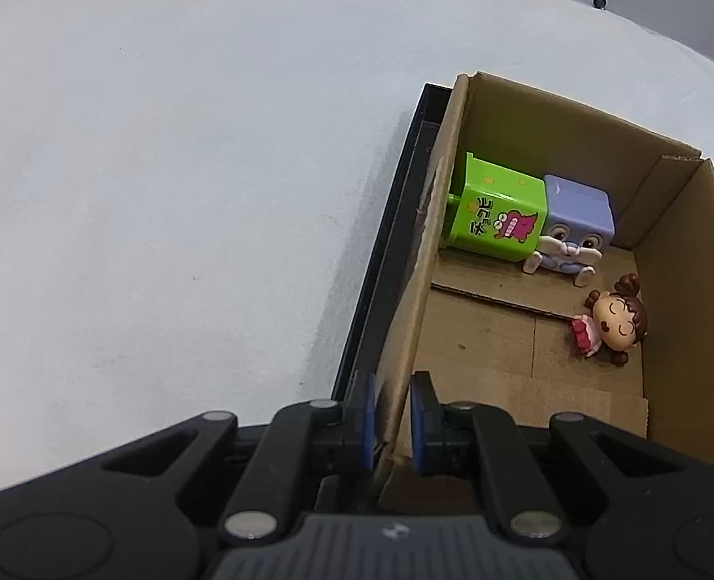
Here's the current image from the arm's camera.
The z-distance from the camera to the purple cube @ (579, 223) is 9 inches.
The camera's distance to the doll @ (615, 321) comes out to 9 inches.
The photo places the green cube @ (494, 216) at a depth of 9 inches.
From the lens, pixel (606, 234) is about 9 inches away.
Looking through the camera, pixel (712, 214) is about 8 inches away.
